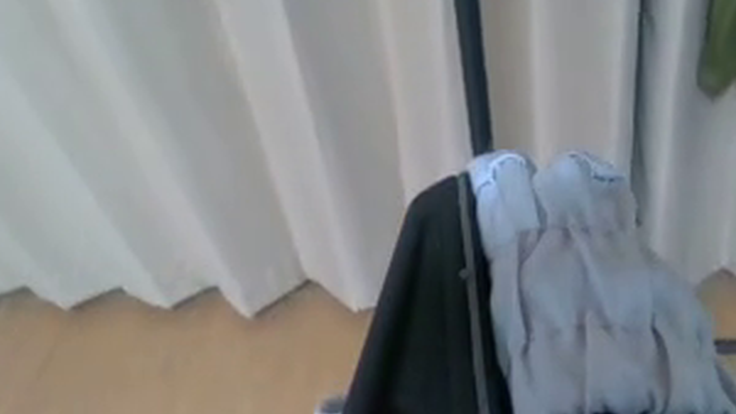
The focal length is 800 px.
Is distance camera to the point at column 155, row 322 smaller than 20 inches? Yes or no?
No

How much more depth does the point at column 128, row 398 have than the point at column 379, row 47? (in inches)
Around 11.4 inches

Okay, the point at column 190, row 72 versus the point at column 337, row 251: which one's closer to the camera?
The point at column 190, row 72

